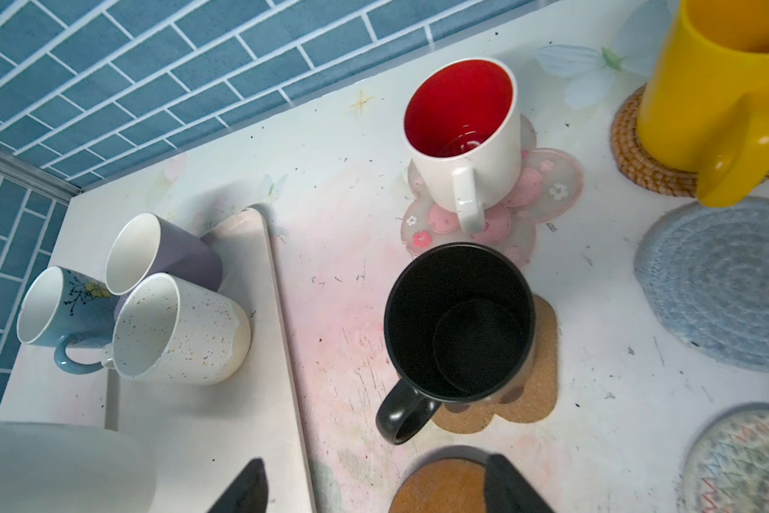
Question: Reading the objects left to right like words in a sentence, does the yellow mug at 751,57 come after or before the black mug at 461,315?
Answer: after

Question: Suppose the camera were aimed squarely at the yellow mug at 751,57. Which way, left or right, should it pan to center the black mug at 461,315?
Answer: left

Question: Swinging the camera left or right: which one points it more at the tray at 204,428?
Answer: left

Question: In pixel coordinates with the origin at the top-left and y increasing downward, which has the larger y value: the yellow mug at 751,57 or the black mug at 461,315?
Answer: the black mug

